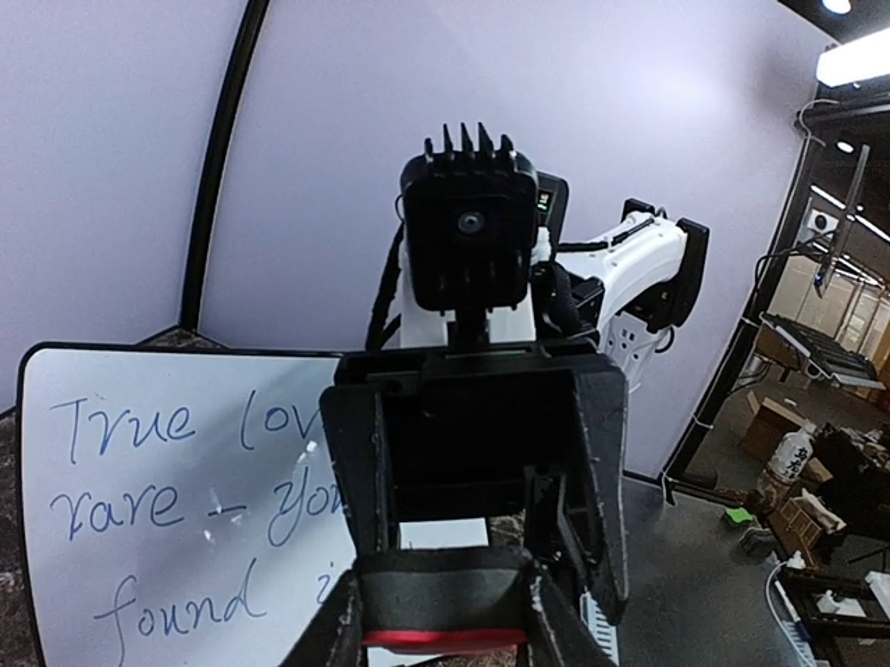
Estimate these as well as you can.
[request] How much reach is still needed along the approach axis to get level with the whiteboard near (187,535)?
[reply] About 154 millimeters.
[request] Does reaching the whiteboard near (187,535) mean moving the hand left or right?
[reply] Left.
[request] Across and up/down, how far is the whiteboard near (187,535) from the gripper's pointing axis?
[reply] 189 millimeters left; 175 millimeters down.
